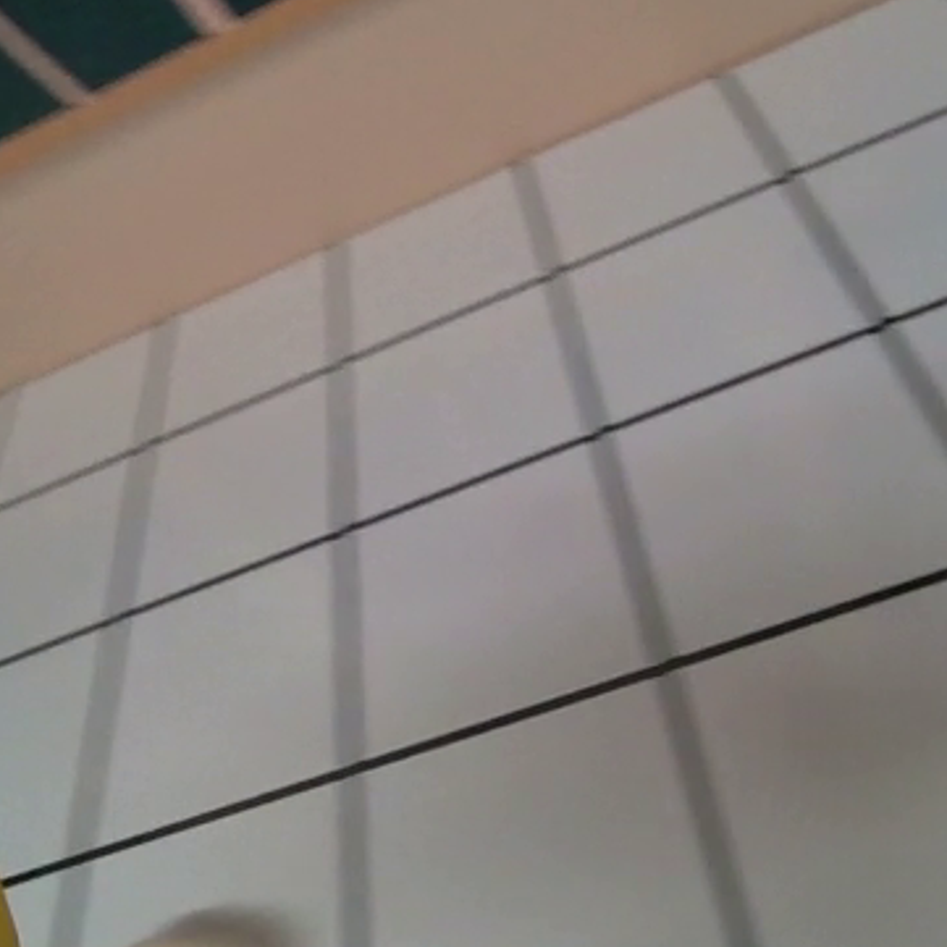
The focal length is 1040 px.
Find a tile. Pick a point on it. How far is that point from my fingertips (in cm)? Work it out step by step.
Where the fingertips would meet: pixel (512, 912), depth ≈ 9.3 cm
Tile: pixel (546, 927), depth ≈ 26.0 cm
Ahead = object depth - fingertip depth = 26.0 - 9.3 = 16.7 cm
Right of the fingertips ≈ 1.2 cm
Down from the fingertips ≈ 6.6 cm
Total distance = sqrt(ahead^2 + right^2 + down^2) = sqrt(16.7^2 + 1.2^2 + 6.6^2) = 18.0 cm
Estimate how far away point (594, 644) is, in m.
0.308
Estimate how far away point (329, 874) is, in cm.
29.5
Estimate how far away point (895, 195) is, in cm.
37.9
